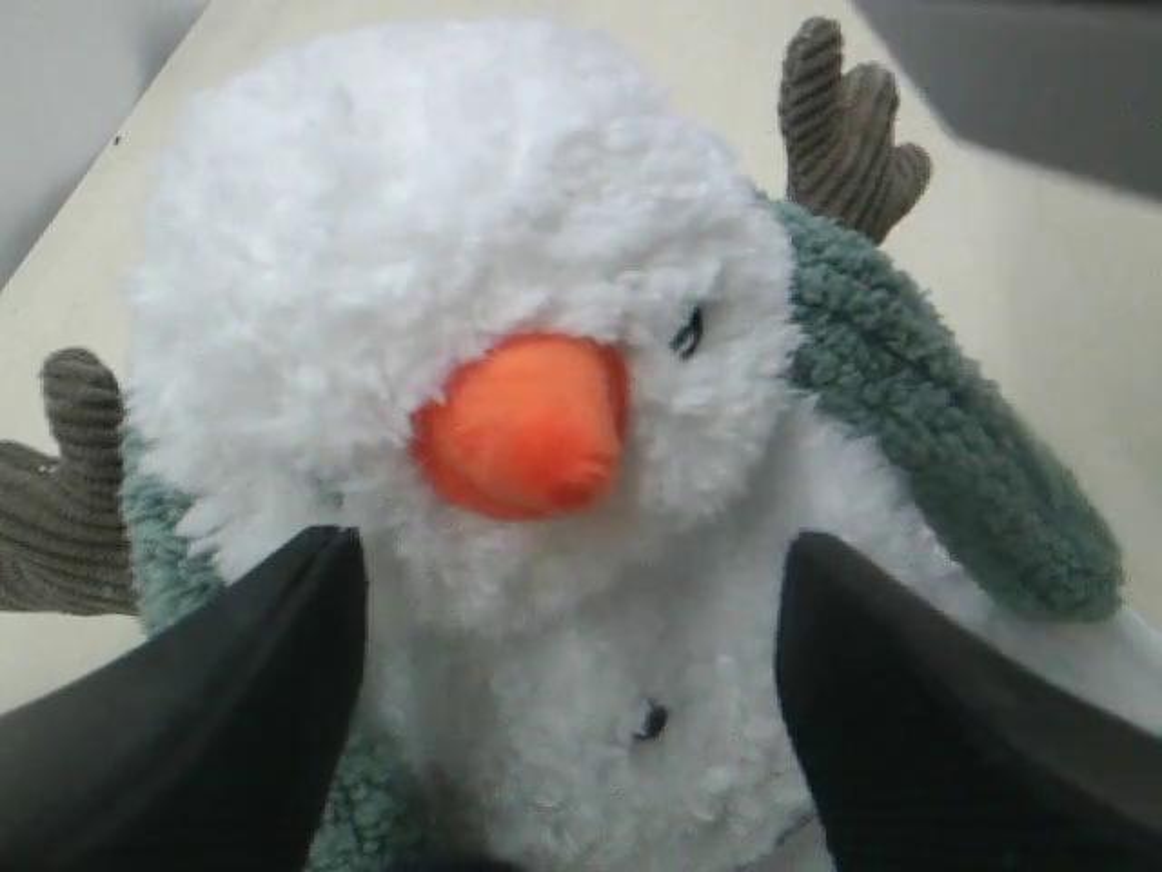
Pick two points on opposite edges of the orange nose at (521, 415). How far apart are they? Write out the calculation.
Real size: about 2.2 cm
Opposite edges: (521, 338), (521, 518)
Size in the image = 518 - 338 = 180 px
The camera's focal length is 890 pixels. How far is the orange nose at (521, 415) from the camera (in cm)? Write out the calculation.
Distance = focal length * real size / size in the image = 890 * 2.2 / 180 = 10.9 cm
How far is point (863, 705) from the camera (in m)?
0.091
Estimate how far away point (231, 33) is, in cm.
53.2
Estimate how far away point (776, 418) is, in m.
0.136
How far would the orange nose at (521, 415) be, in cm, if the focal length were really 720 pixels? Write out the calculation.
Distance = focal length * real size / size in the image = 720 * 2.2 / 180 = 8.8 cm
